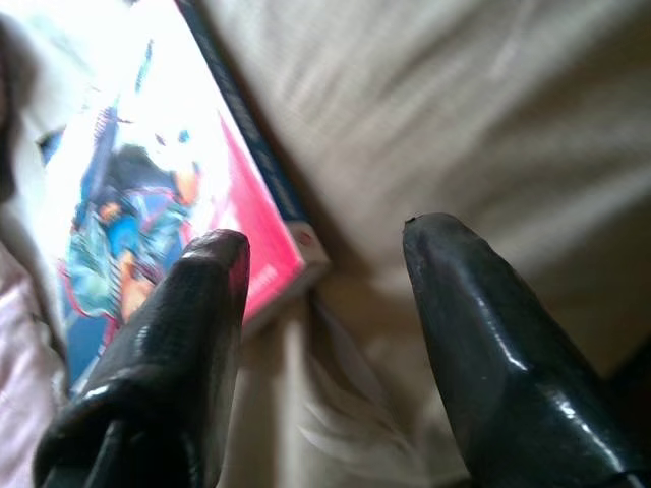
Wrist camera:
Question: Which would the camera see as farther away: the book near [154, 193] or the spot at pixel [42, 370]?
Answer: spot at pixel [42, 370]

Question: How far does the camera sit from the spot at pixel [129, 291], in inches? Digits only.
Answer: 7.7

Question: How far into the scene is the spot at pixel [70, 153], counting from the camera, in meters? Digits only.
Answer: 0.287

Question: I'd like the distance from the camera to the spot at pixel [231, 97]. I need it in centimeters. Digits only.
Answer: 18.1

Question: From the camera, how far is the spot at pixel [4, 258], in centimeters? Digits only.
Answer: 30.4

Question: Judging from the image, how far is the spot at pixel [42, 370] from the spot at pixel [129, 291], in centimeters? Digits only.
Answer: 9.3

